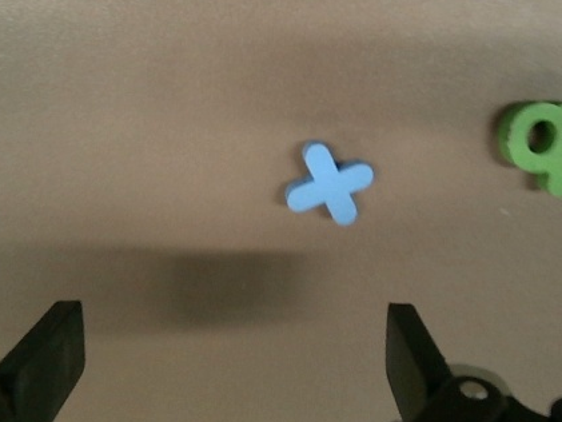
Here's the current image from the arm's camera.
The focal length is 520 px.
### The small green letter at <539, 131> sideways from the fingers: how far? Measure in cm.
10.4 centimetres to the right

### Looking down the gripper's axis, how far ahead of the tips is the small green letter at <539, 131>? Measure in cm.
around 1.9 centimetres

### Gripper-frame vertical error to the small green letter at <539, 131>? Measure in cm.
6.3 centimetres up

